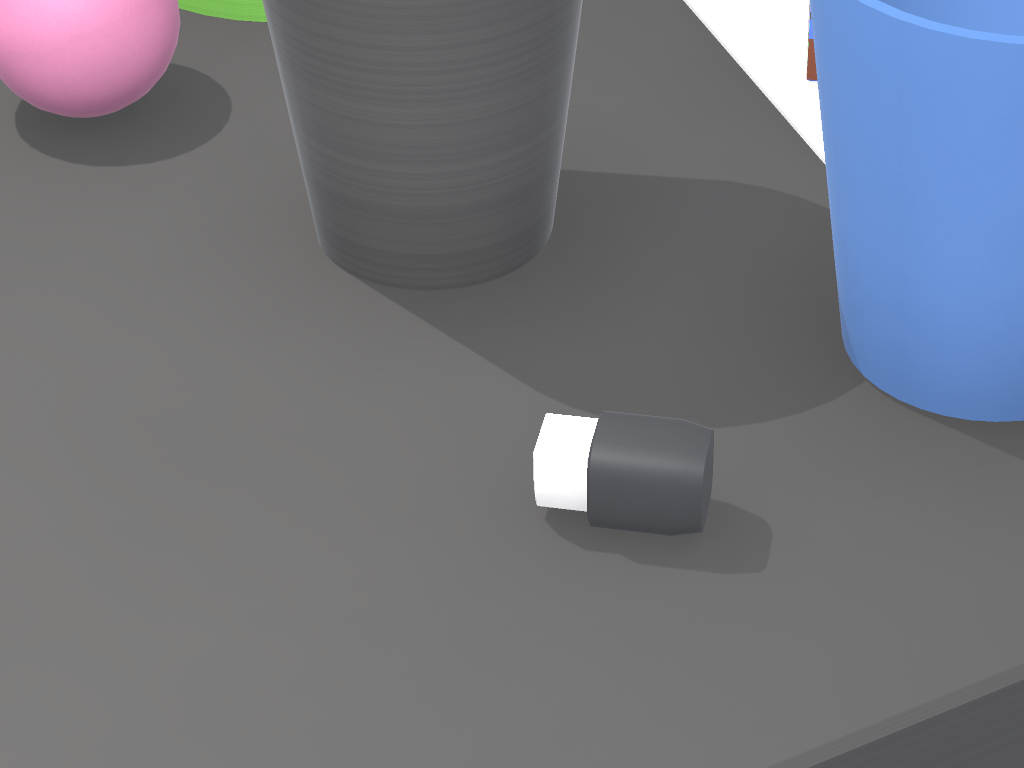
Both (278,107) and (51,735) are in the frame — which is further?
(278,107)

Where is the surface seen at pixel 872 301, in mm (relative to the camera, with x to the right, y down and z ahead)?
(74, -17, 510)

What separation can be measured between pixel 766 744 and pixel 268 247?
0.193 m

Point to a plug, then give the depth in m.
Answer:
(626, 471), 0.478 m

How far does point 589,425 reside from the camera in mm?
490

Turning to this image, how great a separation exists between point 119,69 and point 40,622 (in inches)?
6.90

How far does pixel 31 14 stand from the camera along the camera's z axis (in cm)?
59.1

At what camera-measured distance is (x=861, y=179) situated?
0.491m

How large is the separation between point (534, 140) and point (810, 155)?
0.294ft

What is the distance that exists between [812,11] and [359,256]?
0.125m

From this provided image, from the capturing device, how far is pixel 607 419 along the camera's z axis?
48.7 cm

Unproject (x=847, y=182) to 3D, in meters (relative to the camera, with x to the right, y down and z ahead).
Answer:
(0.067, -0.040, 0.497)

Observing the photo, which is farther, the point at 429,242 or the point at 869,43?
the point at 429,242

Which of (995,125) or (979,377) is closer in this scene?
(995,125)

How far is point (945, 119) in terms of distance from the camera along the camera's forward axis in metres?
0.464

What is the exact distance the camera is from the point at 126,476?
0.508 m

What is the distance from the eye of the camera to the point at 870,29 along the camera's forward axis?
0.463 meters

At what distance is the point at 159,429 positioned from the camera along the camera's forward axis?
52.1cm
